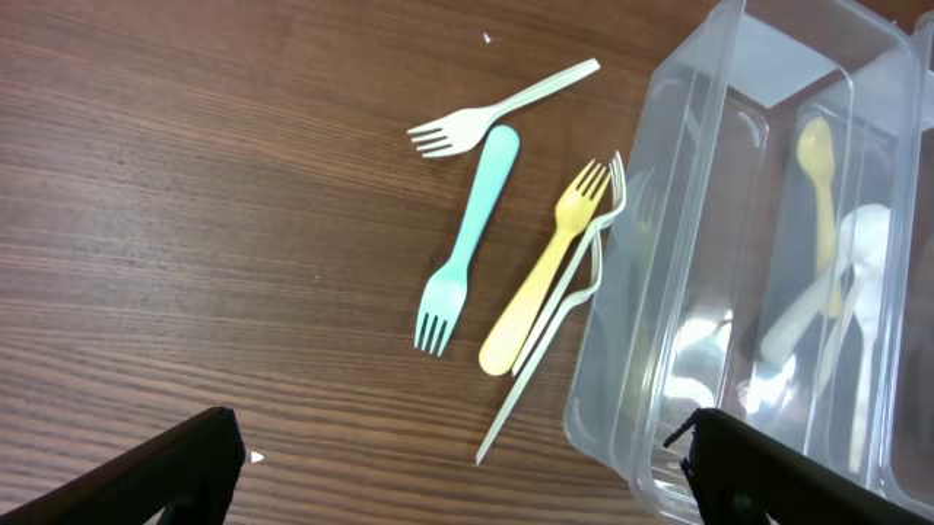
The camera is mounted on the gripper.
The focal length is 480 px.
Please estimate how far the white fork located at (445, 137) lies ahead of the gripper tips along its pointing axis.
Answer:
Approximately 244 mm.
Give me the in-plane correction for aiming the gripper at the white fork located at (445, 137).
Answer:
Left by 13 mm, then up by 10 mm.
